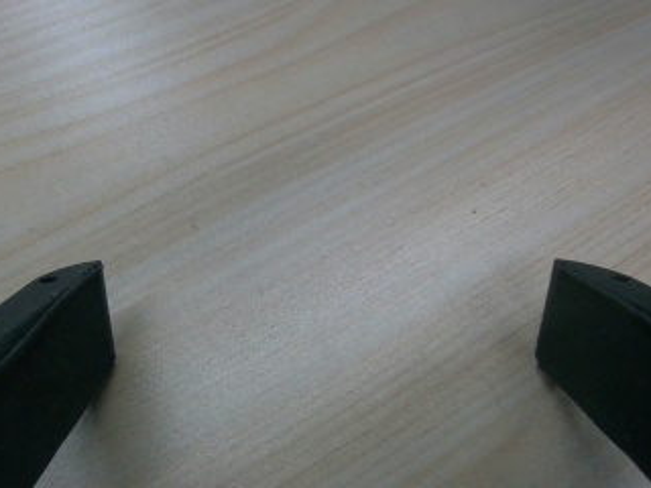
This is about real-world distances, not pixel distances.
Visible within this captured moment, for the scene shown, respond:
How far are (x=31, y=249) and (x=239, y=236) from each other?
51 millimetres

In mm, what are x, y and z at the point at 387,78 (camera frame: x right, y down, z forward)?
(19, -52, 140)

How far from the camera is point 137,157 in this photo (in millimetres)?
118

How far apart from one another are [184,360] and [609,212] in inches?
4.55

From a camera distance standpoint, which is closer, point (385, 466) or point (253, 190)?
point (385, 466)

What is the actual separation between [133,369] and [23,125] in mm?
81

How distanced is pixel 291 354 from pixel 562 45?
0.14 metres

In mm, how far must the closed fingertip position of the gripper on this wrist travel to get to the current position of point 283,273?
12

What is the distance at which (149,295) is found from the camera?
10.1cm

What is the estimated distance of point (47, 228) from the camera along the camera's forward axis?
10.6 centimetres

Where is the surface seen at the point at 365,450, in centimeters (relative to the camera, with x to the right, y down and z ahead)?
(0.8, 4.2, 9.1)

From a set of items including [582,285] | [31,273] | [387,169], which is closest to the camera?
[582,285]

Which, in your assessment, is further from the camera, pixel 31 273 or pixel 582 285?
pixel 31 273

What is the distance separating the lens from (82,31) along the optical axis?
0.14 m

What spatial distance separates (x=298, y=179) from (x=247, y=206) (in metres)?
0.02

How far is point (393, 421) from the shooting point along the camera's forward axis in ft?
0.31

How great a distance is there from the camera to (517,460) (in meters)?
0.09

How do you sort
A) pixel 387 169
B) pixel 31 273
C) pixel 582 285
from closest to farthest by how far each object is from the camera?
pixel 582 285
pixel 31 273
pixel 387 169

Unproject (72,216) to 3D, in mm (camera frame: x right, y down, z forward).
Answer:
(-65, -7, 109)

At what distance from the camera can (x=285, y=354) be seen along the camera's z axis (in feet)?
0.32

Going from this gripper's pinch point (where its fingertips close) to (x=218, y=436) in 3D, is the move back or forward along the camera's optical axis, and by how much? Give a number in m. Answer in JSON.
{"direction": "back", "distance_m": 0.025}

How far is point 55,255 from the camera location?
4.07 inches

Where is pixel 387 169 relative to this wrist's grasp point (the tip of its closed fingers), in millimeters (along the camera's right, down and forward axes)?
(17, -28, 10)

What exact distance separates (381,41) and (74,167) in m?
0.10

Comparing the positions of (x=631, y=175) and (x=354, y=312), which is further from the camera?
(x=631, y=175)

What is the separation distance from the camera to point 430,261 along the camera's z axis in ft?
0.37

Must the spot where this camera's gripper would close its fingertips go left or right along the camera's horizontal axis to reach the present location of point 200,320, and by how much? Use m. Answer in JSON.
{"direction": "left", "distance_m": 0.029}
